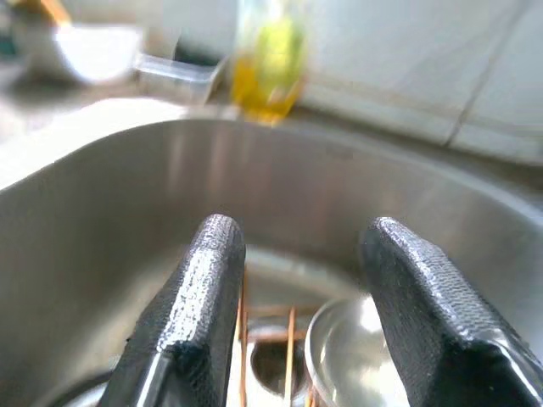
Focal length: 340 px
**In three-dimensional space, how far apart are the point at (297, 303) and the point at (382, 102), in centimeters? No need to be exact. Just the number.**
26

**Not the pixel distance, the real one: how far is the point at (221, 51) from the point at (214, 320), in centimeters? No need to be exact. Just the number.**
40

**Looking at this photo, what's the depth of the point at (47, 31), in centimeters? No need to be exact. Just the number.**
31

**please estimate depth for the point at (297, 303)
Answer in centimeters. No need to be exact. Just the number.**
43

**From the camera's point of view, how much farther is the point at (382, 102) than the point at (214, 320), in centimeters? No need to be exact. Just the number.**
33

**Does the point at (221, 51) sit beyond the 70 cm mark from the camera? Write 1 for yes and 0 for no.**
0

